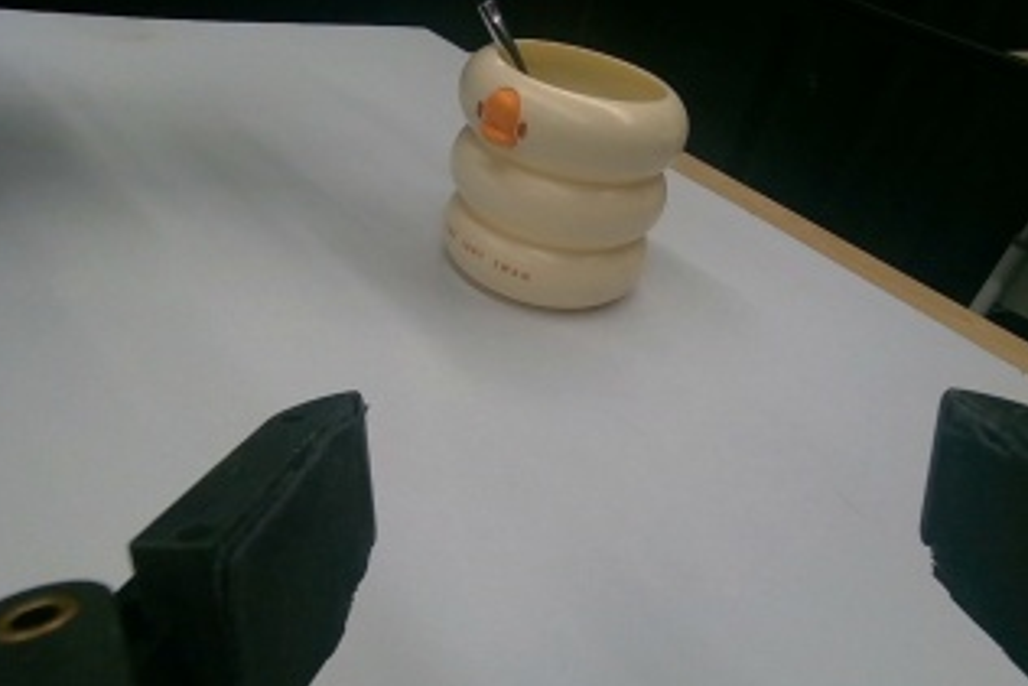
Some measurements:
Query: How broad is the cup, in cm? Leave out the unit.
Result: 9.8
